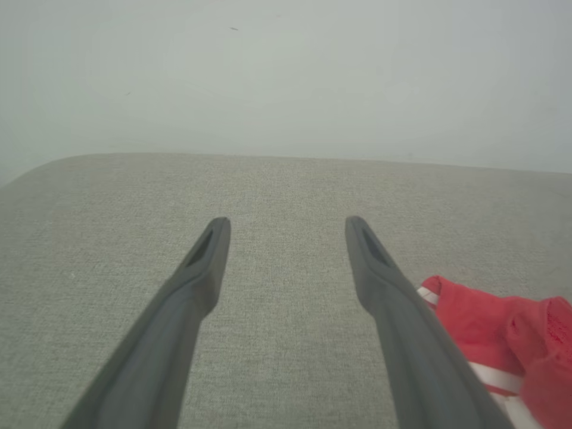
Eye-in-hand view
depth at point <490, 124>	58 cm
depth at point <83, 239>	28 cm
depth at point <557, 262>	26 cm
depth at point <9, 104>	58 cm
